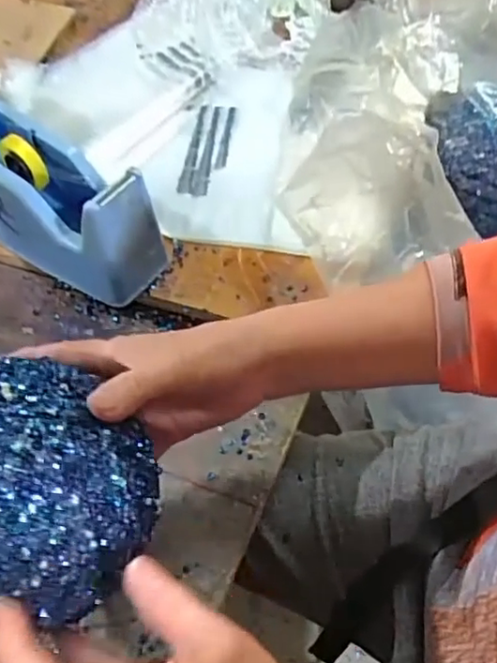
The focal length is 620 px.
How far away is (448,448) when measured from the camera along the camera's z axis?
0.49m

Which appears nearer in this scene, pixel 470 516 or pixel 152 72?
pixel 470 516

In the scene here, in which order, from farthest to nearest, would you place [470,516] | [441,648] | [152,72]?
[152,72] > [470,516] > [441,648]

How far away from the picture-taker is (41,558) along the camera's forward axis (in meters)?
0.27

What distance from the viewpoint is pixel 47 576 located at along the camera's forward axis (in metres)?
0.27

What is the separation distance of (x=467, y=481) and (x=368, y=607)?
0.13 m

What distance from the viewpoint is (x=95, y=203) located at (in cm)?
46.9

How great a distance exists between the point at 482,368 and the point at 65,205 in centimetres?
38.0

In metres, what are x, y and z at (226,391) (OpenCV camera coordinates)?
(-0.013, 0.038, 0.369)

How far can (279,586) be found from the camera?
504 millimetres

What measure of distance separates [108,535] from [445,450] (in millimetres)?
308

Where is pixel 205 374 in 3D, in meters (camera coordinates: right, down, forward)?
(-0.024, 0.027, 0.352)

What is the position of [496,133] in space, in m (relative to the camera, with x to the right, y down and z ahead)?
(0.237, -0.181, 0.632)

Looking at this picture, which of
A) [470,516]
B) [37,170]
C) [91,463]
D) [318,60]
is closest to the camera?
[91,463]

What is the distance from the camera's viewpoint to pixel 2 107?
21.80 inches

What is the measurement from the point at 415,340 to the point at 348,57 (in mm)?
379

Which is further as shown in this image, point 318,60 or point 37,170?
point 318,60

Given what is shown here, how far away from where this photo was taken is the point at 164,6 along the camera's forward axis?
73.6 centimetres

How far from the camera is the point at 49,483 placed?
279 millimetres

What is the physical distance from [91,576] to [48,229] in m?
0.31

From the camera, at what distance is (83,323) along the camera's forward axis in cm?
54.4

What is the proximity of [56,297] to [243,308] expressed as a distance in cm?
16.8
